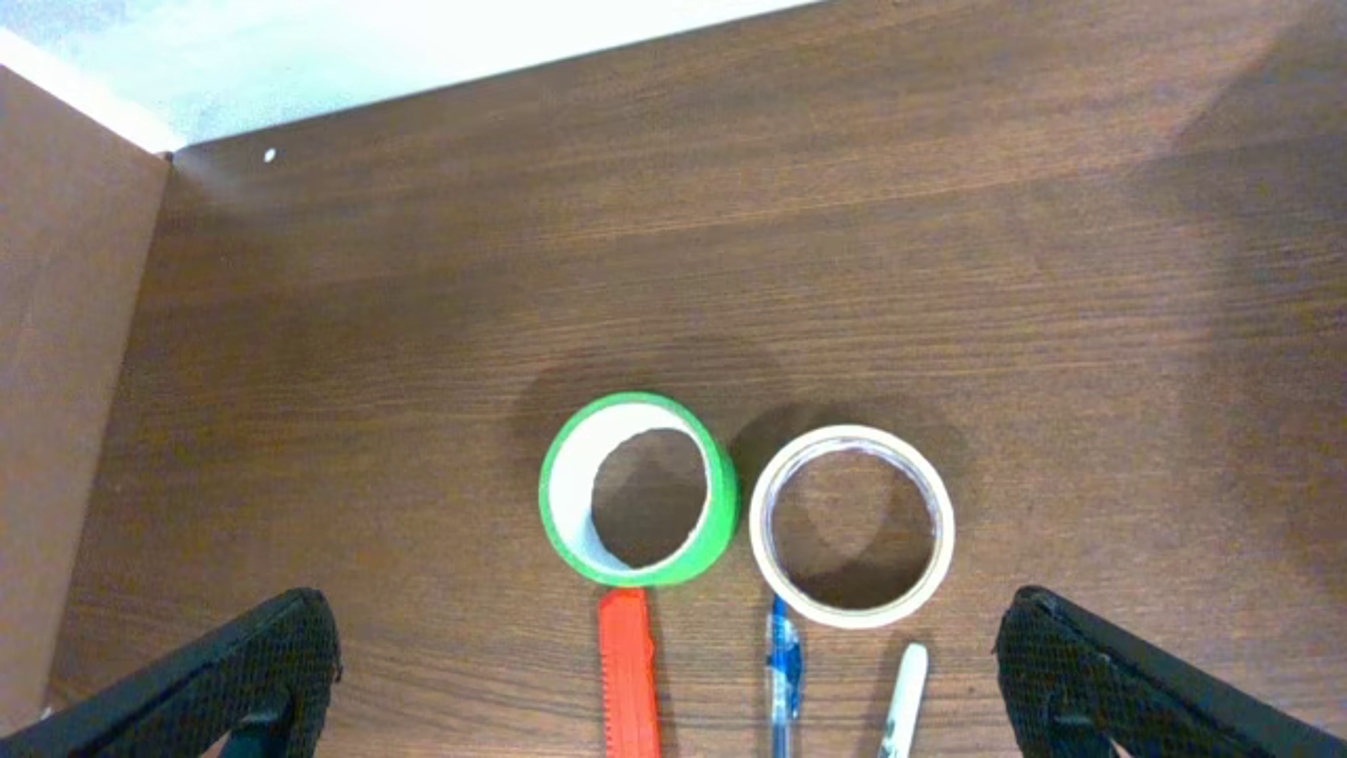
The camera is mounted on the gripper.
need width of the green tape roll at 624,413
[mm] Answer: 94 mm.
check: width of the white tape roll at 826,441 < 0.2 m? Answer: Yes.
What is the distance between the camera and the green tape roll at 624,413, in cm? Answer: 34.5 cm.
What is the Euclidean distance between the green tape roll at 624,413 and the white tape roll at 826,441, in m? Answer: 0.101 m.
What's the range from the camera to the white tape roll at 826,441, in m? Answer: 0.331 m.
